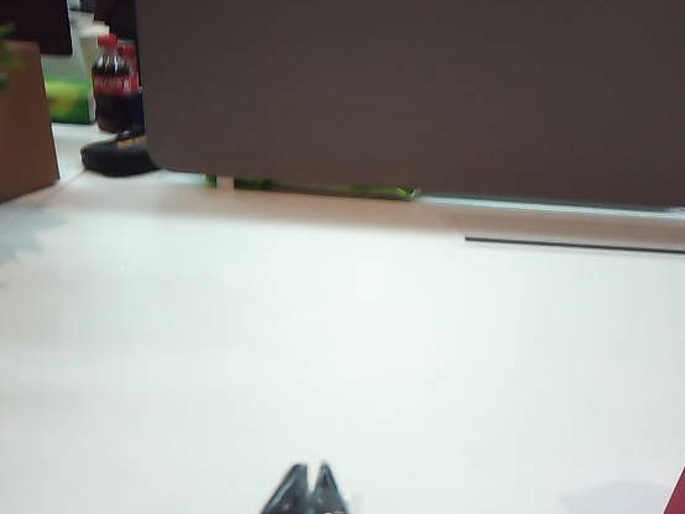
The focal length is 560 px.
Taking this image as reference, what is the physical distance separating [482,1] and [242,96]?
1.059 ft

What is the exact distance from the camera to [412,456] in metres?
0.356

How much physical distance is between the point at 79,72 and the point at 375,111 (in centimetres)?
64.0

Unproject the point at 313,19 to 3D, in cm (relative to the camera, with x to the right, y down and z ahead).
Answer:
(-3.5, -29.3, 69.8)

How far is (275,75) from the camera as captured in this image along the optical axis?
2.389 feet

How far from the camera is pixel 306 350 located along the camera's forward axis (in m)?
0.455

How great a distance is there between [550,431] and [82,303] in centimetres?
39.7

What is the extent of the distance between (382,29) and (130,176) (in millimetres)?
412

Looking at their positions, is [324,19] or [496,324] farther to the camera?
[324,19]

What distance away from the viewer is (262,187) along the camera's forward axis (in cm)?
81.9

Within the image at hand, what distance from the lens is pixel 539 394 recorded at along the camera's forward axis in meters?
0.422

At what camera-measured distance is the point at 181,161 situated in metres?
0.782

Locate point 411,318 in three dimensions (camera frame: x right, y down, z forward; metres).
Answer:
(0.063, 0.056, 0.514)

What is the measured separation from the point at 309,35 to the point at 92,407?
51.2cm

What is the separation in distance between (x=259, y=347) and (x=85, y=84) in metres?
0.812

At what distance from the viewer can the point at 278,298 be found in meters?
0.530

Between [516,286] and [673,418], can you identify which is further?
[516,286]

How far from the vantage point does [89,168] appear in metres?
0.831

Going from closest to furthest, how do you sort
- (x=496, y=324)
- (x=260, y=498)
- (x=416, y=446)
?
(x=260, y=498) < (x=416, y=446) < (x=496, y=324)

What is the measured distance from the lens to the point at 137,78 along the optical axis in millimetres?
1011

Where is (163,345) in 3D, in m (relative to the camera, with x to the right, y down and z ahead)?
(-0.141, 0.070, 0.451)

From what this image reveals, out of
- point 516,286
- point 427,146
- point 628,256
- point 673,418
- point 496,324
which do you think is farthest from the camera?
point 427,146
